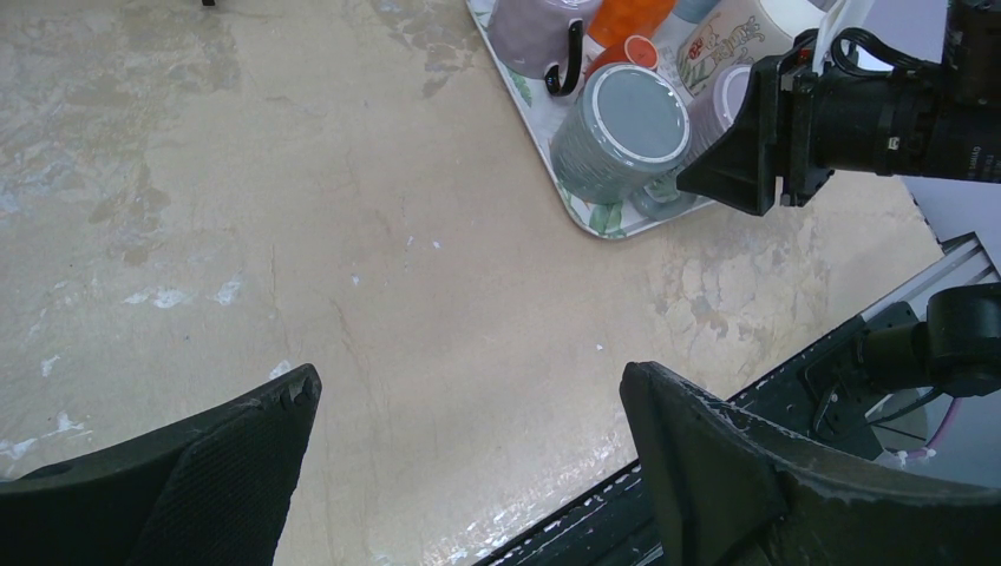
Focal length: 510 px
**What would the coordinates of the mug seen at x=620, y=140 be in the camera's reference frame (x right, y up, z forward), in centimeters?**
8.8, 11.5, 39.7

**Measured from the camera, what are the coordinates of the handle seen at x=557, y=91 along x right, y up, z forward? Please use centimeters.**
4.7, 18.5, 47.7

